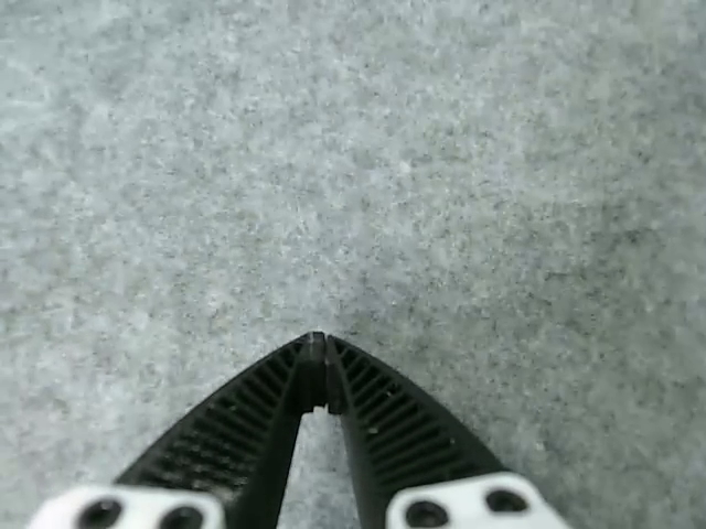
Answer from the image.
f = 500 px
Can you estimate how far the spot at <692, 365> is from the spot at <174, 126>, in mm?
149 millimeters
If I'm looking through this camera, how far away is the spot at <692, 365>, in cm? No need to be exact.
12 centimeters
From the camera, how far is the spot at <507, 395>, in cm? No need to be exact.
13 centimeters
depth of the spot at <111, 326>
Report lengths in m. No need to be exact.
0.14 meters
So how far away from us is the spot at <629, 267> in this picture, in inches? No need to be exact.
5 inches
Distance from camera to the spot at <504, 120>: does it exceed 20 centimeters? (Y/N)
N
